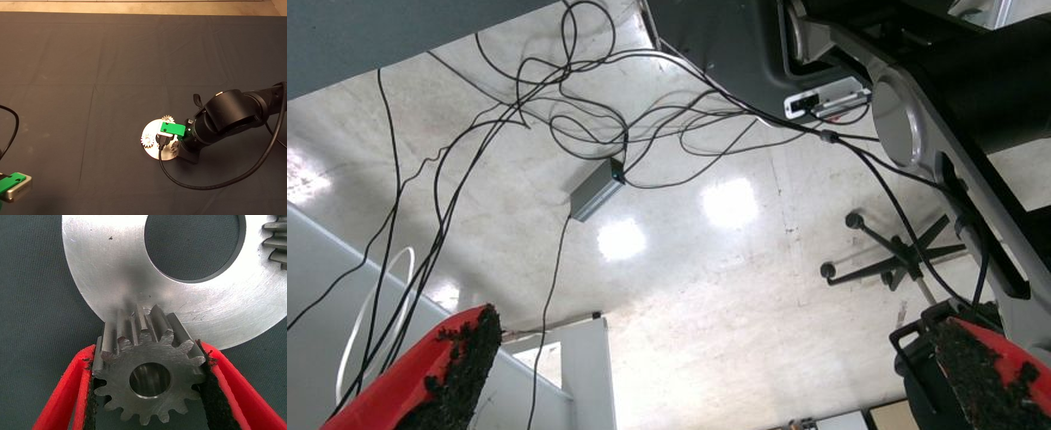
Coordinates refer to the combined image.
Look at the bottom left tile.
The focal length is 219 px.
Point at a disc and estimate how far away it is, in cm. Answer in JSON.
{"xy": [114, 265], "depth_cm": 11.6}
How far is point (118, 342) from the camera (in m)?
0.07
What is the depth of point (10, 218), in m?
0.12
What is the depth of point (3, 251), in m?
0.12
